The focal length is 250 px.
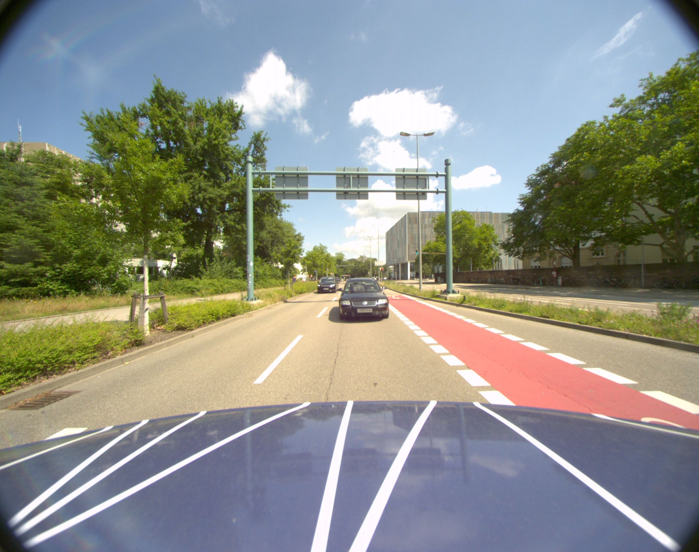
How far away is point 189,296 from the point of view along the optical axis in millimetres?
16995

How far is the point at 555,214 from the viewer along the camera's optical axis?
2314 cm

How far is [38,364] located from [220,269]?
20.2m

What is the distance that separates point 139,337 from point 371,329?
5.74m

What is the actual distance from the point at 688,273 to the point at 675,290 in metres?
1.71

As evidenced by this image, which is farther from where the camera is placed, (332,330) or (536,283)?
(536,283)

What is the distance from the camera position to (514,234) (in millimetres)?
31166

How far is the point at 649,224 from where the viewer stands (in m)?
23.7

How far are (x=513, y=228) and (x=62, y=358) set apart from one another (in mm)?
35494

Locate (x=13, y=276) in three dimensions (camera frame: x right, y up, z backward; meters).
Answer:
(-15.49, 0.09, -11.28)

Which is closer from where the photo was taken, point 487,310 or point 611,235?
point 487,310

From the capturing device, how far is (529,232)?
27.2m

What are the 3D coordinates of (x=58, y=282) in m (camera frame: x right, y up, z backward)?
(-14.69, -0.18, -12.34)

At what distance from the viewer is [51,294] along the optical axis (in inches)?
471

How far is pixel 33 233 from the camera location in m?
11.7

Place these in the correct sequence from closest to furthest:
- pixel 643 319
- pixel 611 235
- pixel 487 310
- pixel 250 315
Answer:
1. pixel 643 319
2. pixel 487 310
3. pixel 250 315
4. pixel 611 235

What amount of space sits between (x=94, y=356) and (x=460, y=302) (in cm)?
1211

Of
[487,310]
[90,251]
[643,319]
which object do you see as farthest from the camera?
[90,251]

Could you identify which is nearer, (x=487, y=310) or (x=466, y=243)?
(x=487, y=310)

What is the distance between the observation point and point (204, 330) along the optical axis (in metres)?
7.81

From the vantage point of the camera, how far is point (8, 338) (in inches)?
161

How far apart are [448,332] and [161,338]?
7771 millimetres

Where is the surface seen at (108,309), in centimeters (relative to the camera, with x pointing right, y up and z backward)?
(-1116, -139, -1127)
